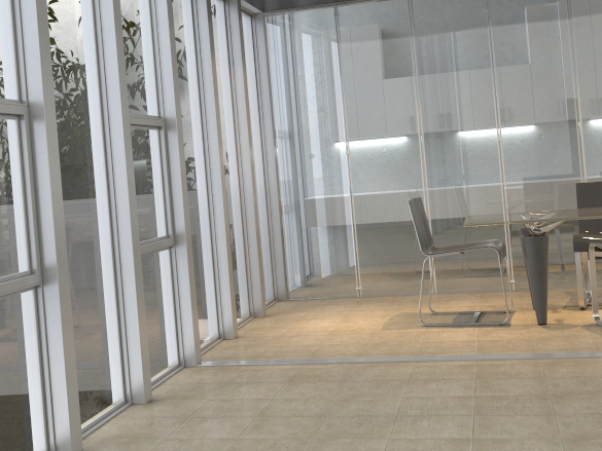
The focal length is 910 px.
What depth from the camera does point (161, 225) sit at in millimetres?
5741

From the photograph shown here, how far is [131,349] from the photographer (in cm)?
500

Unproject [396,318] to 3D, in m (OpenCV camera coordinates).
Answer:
(0.73, 0.72, 7.18)

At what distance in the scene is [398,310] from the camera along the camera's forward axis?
756 centimetres

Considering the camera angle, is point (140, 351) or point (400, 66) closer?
point (140, 351)

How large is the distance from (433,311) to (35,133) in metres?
4.07

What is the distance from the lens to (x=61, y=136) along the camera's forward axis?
4.42 m

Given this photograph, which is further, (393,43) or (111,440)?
(393,43)

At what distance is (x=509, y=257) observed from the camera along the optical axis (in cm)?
815

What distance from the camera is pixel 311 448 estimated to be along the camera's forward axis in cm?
405

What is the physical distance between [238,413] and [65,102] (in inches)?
71.1

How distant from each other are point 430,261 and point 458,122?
126cm

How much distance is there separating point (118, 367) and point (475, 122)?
4382 millimetres

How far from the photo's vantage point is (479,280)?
27.0 ft

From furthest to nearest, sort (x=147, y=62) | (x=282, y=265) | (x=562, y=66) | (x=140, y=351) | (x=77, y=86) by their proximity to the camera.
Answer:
1. (x=282, y=265)
2. (x=562, y=66)
3. (x=147, y=62)
4. (x=140, y=351)
5. (x=77, y=86)

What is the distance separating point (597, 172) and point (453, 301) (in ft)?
5.47

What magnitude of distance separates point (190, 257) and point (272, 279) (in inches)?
106

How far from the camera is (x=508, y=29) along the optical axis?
801 centimetres

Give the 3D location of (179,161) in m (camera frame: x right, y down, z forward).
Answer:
(-0.78, -0.41, 5.82)

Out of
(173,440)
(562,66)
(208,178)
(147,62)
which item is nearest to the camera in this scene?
(173,440)

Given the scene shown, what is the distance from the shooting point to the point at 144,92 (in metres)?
5.59

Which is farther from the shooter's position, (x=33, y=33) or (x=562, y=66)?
(x=562, y=66)

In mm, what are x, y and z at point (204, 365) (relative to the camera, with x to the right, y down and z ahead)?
(-623, 896, 5892)
